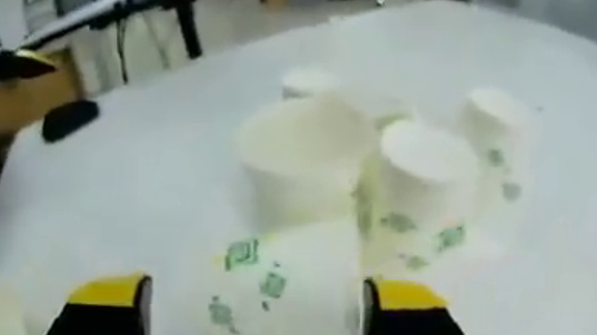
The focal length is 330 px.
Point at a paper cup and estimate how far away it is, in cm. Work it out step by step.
Pixel: (303, 148)
Opposite edges: (246, 171), (373, 147)
Apparent size = √((373 - 246)² + (171 - 147)²) = 129 px
Actual size ≈ 6.2 cm
Distance = focal length · actual size / apparent size = 330 · 6.2 / 129 = 15.9 cm
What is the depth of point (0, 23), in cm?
452.0
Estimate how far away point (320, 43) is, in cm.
56.5
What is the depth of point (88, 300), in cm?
8.5
